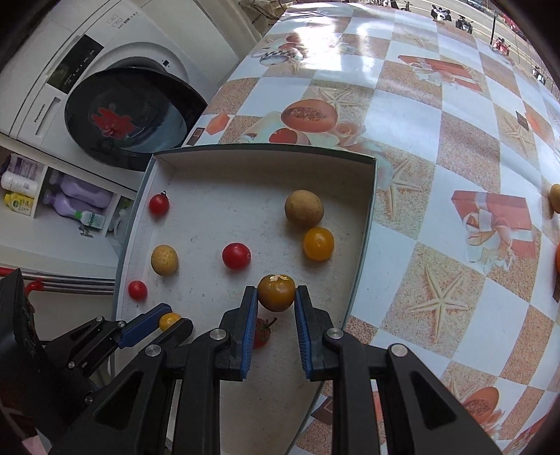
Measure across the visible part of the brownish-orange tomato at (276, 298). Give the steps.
True size ≈ 2.2 cm
Endpoints: (276, 274), (276, 312)
Size in pixels = 312 − 274 = 38 px
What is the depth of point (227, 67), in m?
0.920
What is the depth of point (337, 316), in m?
0.130
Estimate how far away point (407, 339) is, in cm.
11.2
